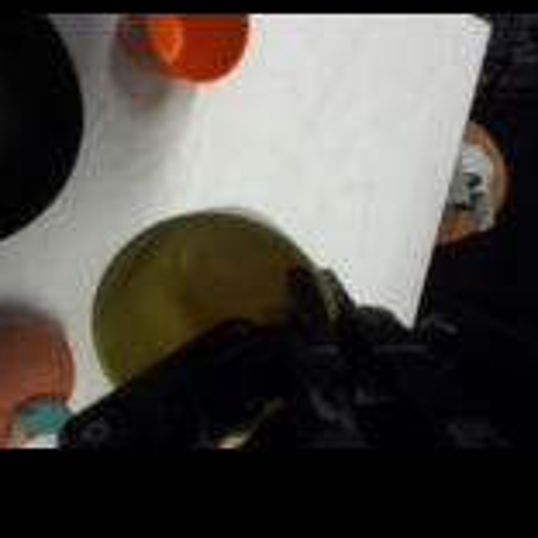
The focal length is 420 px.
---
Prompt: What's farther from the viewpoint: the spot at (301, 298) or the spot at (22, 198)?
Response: spot at (22, 198)

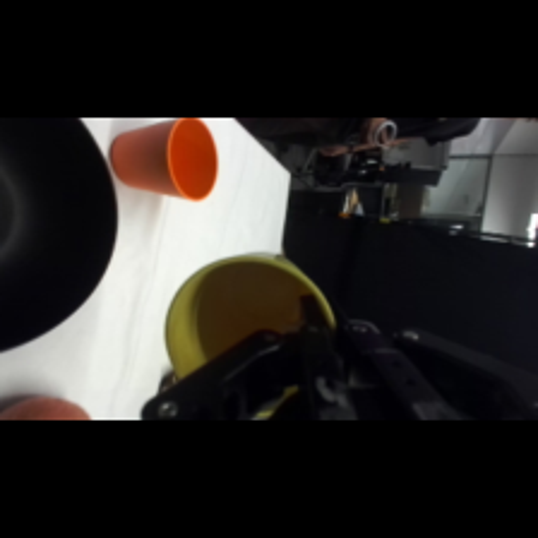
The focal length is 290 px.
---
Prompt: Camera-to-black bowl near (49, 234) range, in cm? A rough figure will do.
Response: 23

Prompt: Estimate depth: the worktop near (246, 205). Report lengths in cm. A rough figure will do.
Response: 54

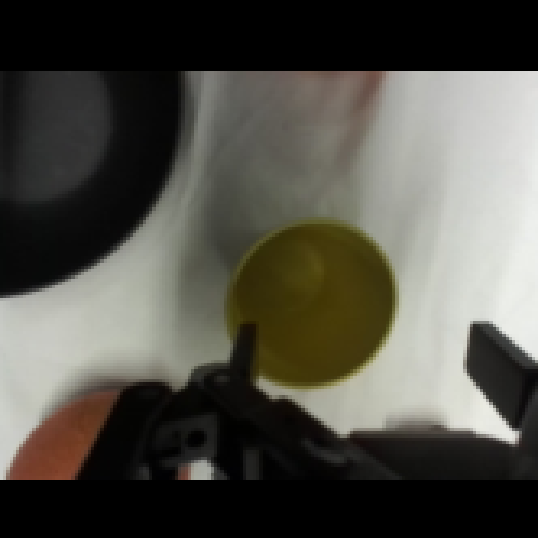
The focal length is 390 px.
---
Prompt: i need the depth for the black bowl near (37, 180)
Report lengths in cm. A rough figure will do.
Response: 22

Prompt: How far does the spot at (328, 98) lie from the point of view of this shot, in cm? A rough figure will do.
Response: 24

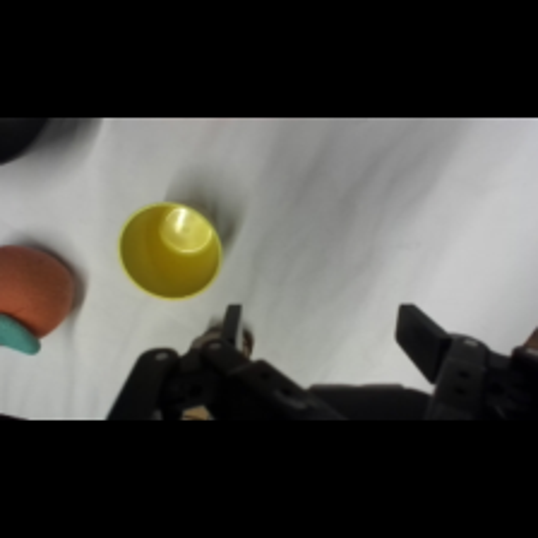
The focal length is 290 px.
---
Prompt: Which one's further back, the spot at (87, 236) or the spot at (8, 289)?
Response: spot at (87, 236)

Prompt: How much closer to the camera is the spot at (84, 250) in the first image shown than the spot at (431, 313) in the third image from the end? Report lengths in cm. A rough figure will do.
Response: 124

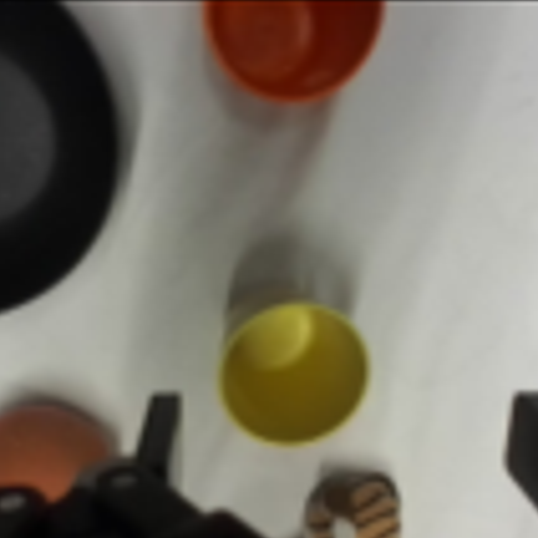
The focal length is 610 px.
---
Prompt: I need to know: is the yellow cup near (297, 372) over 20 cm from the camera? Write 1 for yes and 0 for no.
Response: 1

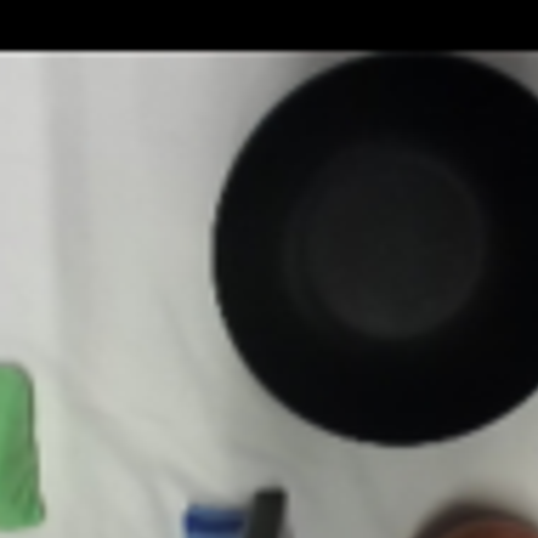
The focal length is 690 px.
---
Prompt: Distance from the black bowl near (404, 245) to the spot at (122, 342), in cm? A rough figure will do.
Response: 17

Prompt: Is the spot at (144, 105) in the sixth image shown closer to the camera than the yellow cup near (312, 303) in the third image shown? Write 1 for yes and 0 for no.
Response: 0

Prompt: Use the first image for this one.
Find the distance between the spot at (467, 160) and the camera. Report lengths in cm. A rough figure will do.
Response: 106

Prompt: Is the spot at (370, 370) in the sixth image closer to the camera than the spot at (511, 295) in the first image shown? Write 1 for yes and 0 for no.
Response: 1

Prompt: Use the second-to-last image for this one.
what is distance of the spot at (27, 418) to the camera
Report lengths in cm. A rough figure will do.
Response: 34

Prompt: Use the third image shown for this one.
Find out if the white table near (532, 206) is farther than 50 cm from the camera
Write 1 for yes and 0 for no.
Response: 0

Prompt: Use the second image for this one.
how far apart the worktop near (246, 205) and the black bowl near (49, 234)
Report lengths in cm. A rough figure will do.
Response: 35

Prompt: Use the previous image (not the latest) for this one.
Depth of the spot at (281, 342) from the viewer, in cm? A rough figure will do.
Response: 38

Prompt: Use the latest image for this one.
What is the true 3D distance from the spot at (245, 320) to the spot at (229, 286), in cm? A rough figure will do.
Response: 2

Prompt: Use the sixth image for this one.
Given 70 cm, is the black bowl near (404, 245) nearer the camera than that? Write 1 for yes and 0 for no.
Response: 1

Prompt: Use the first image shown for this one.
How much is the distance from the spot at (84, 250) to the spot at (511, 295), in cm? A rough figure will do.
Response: 195

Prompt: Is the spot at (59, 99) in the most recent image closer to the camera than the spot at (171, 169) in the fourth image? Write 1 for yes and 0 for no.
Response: 0

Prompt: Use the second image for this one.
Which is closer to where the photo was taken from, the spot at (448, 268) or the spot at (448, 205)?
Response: spot at (448, 268)

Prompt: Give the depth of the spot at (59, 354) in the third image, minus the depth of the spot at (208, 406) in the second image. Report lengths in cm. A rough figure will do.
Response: 16

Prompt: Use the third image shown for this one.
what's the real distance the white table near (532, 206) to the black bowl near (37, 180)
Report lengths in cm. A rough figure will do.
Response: 31

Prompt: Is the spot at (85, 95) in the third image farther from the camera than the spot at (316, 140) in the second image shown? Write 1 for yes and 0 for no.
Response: 0

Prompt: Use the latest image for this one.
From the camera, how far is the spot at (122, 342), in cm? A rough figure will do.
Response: 40

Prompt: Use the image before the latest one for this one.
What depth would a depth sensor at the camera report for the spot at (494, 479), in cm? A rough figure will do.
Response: 43

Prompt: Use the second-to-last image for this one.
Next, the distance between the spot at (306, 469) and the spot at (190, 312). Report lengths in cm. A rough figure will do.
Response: 14

